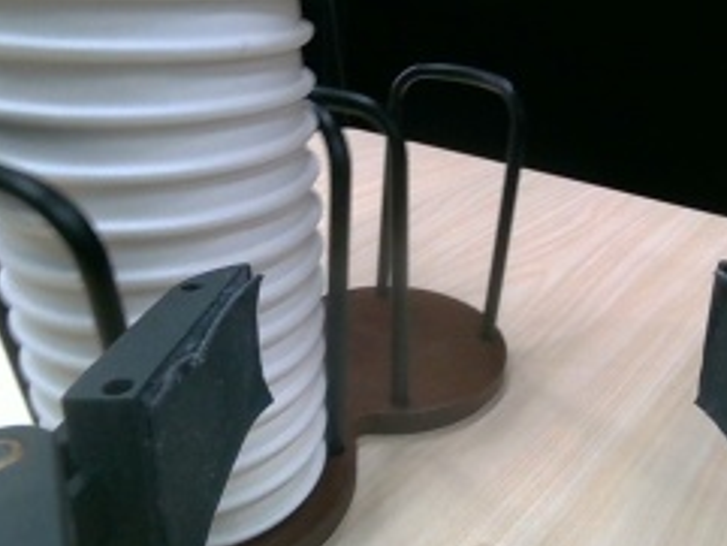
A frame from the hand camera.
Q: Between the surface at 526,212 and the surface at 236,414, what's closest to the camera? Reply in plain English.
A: The surface at 236,414 is closer to the camera.
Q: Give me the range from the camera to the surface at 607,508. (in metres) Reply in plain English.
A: Somewhere near 0.225m.
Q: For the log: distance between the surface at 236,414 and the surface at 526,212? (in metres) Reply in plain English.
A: Close to 0.425m.
